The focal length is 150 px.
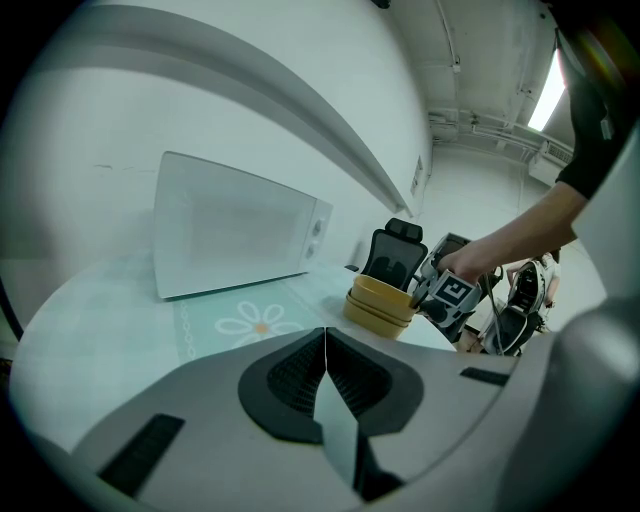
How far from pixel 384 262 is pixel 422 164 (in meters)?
1.861

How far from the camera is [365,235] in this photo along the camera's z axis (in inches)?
62.36

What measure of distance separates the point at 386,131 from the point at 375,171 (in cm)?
33.9

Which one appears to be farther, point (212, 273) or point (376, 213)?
point (376, 213)

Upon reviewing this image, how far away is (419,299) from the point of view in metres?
0.285

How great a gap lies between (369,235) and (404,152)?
97.7cm

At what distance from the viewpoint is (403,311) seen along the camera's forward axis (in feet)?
0.939

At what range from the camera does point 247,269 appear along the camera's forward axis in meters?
0.324

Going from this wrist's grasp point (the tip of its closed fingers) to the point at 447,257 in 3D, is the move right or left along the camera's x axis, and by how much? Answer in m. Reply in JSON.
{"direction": "right", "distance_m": 0.224}

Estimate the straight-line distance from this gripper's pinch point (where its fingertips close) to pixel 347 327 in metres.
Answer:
0.243

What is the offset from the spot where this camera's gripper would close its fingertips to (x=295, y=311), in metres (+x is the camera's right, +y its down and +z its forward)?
(-0.065, 0.074, 0.215)

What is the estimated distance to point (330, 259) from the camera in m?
1.268

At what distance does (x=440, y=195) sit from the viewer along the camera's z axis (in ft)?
7.316

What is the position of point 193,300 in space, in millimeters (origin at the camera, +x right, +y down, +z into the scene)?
(-251, 90, 240)

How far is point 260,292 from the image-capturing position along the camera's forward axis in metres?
0.348

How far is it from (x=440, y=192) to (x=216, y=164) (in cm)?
326.4

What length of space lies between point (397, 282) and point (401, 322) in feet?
3.546

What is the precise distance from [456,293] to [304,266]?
15.98 inches

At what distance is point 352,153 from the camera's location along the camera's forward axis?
95.2 cm

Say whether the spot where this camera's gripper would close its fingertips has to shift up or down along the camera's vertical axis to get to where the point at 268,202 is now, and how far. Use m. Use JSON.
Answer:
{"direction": "up", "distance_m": 0.164}

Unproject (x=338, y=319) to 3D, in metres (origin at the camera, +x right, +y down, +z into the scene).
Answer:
(0.042, 0.153, 0.341)

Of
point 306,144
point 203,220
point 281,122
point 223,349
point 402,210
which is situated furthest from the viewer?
point 402,210

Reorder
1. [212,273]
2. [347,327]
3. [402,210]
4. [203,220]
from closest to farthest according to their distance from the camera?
[203,220], [212,273], [347,327], [402,210]

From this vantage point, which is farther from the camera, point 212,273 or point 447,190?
point 447,190

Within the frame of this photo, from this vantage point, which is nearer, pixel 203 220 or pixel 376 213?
pixel 203 220

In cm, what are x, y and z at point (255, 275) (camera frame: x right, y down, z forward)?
(-15.8, 5.0, 34.9)

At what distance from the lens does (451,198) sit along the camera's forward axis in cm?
211.2
